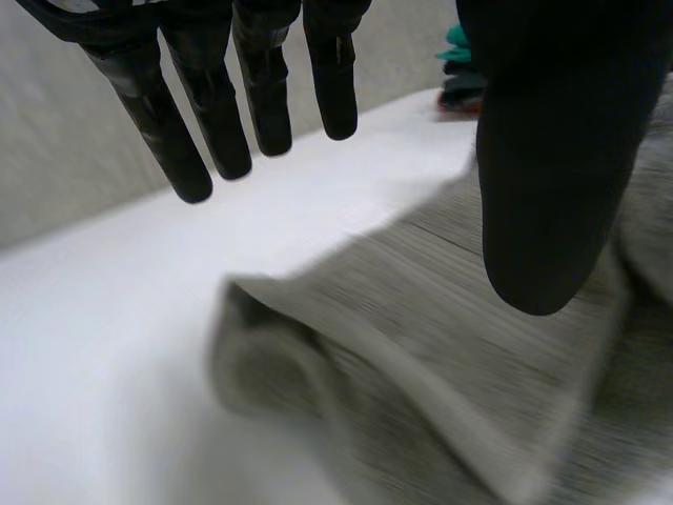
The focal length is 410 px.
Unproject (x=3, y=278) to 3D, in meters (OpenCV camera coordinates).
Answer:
(-0.376, 0.025, 0.460)

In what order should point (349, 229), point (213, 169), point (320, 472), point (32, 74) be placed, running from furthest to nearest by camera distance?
1. point (213, 169)
2. point (32, 74)
3. point (349, 229)
4. point (320, 472)

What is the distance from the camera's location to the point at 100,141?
58.3cm

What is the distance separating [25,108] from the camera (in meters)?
0.521

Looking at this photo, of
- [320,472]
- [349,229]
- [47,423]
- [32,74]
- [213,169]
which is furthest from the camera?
[213,169]

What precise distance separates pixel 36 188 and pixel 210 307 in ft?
1.366

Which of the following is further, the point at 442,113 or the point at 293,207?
the point at 442,113

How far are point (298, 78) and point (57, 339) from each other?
1.979ft

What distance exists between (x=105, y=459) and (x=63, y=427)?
0.149ft

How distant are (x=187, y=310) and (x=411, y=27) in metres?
0.834

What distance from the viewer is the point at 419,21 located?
89.5 centimetres

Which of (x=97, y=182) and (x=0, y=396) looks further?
(x=97, y=182)

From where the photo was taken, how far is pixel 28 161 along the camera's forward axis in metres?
0.538

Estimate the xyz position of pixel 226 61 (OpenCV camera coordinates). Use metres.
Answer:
(-0.179, -0.314, 0.663)

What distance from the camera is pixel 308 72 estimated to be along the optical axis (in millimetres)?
760

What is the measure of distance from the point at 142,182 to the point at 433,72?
2.296ft

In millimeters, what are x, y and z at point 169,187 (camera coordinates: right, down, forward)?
(-269, -110, 660)

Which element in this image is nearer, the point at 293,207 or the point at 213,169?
the point at 293,207

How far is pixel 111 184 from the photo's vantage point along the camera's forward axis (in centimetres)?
60.7

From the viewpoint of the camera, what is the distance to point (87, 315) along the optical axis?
1.106ft

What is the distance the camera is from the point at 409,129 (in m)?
0.642

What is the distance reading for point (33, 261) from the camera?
0.489m

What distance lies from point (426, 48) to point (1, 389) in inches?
37.91
